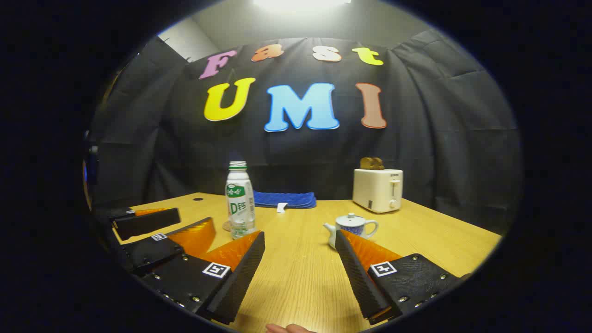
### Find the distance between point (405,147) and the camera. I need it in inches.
24in

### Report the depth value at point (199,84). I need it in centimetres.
68cm

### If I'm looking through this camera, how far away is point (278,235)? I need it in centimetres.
33cm

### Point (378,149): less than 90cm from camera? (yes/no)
Yes

